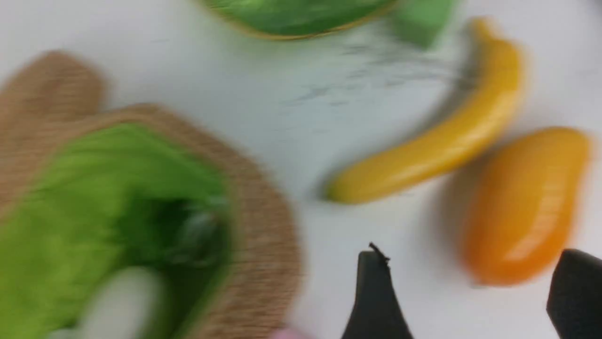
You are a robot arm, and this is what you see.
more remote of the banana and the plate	the plate
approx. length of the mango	10.8cm
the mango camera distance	26.0cm
